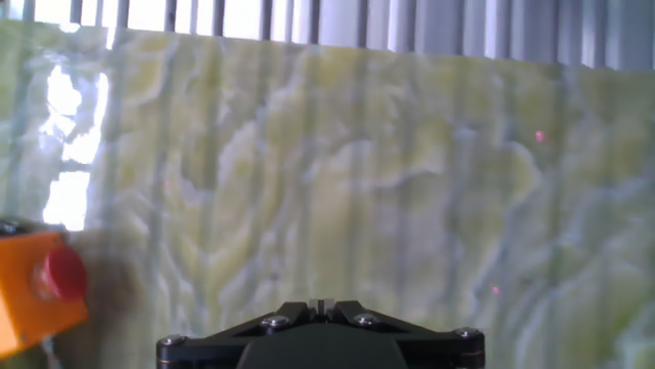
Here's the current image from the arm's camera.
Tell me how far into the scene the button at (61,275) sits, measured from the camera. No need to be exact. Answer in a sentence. Seen from the camera, the button at (61,275) lies at a depth of 321 mm.
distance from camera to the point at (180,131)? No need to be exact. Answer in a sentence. The point at (180,131) appears at a camera distance of 368 mm.
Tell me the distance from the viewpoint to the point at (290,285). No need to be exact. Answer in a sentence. The point at (290,285) lies at roughly 359 mm from the camera.
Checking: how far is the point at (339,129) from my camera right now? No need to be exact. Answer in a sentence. Along the camera's viewing axis, the point at (339,129) is 365 mm out.
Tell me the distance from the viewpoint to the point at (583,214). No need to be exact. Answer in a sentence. The point at (583,214) lies at roughly 355 mm from the camera.
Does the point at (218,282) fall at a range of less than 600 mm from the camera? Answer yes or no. Yes.
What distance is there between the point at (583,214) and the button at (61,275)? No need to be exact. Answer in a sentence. The distance separating the point at (583,214) and the button at (61,275) is roughly 383 mm.
